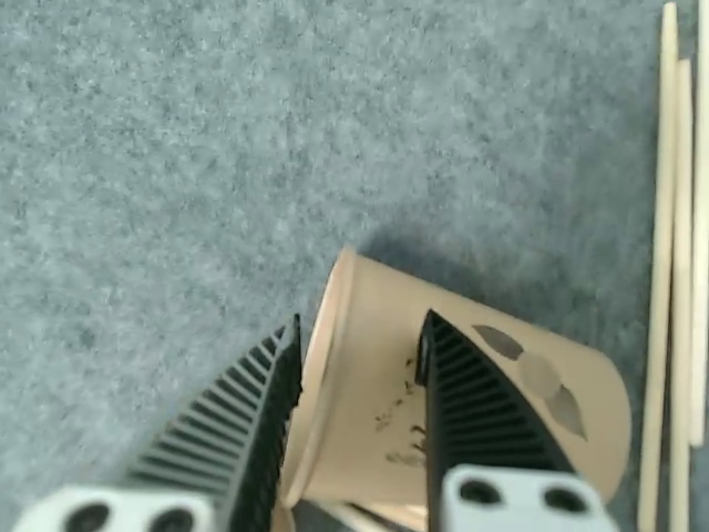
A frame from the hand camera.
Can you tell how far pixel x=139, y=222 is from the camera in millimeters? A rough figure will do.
187
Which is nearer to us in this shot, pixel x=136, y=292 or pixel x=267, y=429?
pixel x=267, y=429
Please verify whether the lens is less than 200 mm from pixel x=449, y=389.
yep
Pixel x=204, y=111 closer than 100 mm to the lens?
nope
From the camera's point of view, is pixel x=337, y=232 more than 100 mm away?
yep
